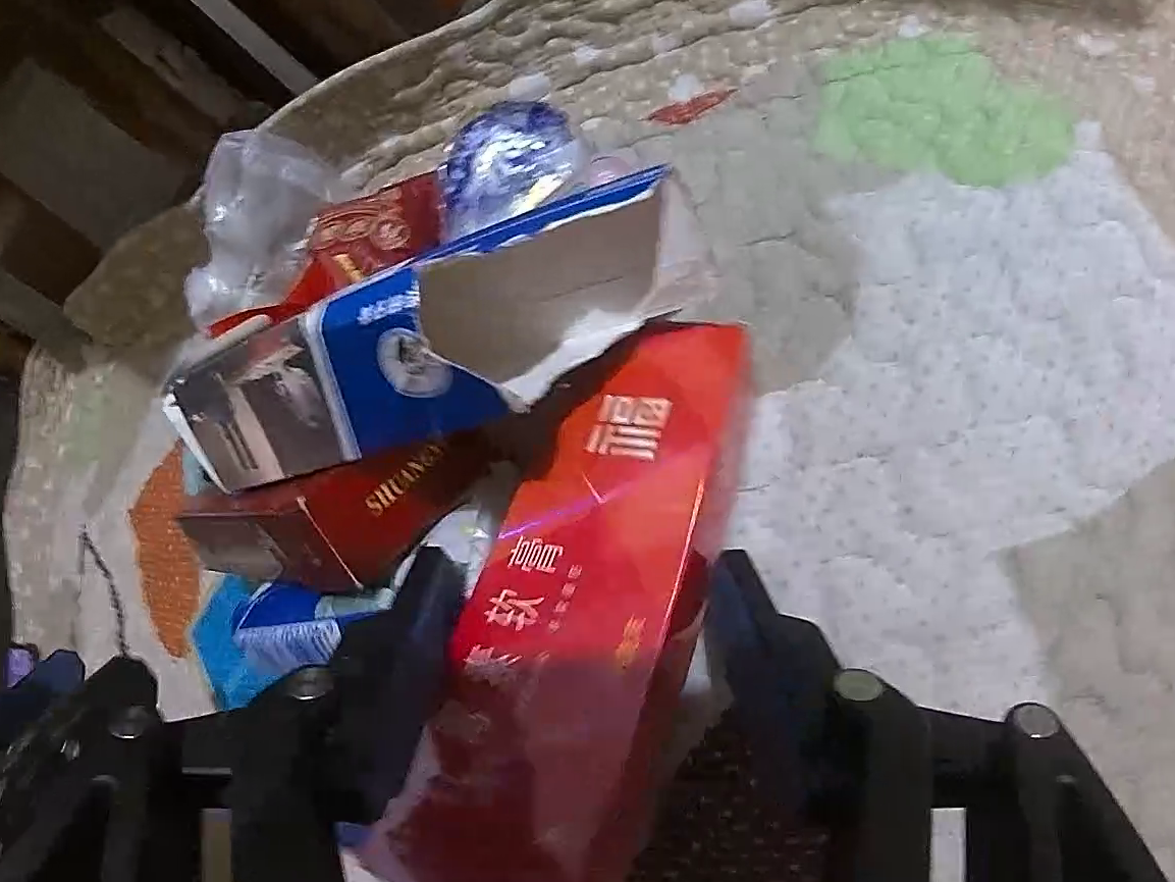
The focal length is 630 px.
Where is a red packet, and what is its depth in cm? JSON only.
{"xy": [361, 237], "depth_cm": 21.3}
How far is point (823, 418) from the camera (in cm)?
14.5
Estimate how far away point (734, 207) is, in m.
0.18
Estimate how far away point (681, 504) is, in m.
0.11
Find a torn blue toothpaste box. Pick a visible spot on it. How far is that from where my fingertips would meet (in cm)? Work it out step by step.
Where the fingertips would meet: at (583, 569), depth ≈ 12.9 cm
Torn blue toothpaste box: at (457, 338), depth ≈ 11.1 cm
Forward = object depth − fingertip depth = 11.1 − 12.9 = -1.8 cm
Right of the fingertips ≈ -2.3 cm
Down from the fingertips ≈ -4.7 cm
Total distance = √(forward² + right² + down²) = √((-1.8)² + (-2.3)² + (-4.7)²) = 5.5 cm
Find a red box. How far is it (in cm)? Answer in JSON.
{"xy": [332, 531], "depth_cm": 12.3}
